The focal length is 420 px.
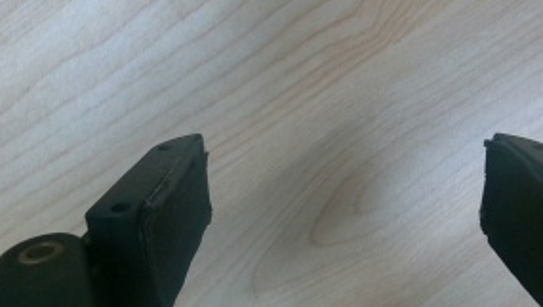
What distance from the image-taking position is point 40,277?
6.8 centimetres

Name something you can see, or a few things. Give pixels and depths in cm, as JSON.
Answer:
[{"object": "bare light wooden table", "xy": [315, 65], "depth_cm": 16.2}]

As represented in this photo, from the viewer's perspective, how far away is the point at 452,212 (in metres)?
0.158

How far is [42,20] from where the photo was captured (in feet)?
0.558

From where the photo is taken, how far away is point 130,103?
0.168 metres

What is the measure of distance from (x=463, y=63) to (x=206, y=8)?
0.336 ft

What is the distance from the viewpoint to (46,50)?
17.0 centimetres

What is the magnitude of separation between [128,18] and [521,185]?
0.149 meters

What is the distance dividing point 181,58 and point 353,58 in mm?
66

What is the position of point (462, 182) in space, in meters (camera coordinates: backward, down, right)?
(-0.158, 0.011, 0.076)

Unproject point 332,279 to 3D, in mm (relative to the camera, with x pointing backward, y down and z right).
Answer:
(-162, 51, 25)

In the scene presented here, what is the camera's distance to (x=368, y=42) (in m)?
0.160

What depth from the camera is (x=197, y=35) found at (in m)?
0.165

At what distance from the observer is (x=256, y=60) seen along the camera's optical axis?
0.536ft

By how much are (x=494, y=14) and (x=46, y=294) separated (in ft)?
0.556
